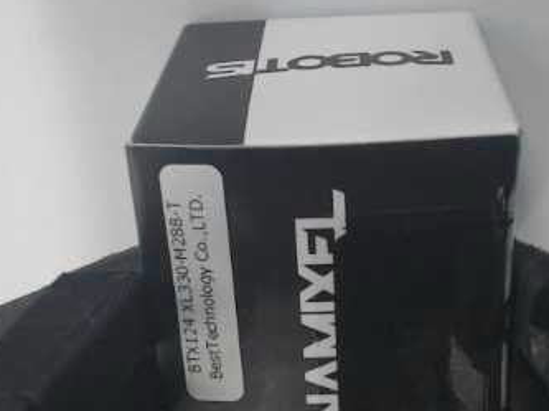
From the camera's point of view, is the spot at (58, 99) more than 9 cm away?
yes

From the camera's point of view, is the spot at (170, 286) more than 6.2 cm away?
yes

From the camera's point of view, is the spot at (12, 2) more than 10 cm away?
yes

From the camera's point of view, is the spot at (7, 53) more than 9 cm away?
yes

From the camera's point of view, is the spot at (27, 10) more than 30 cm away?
no

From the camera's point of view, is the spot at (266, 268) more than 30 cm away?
no

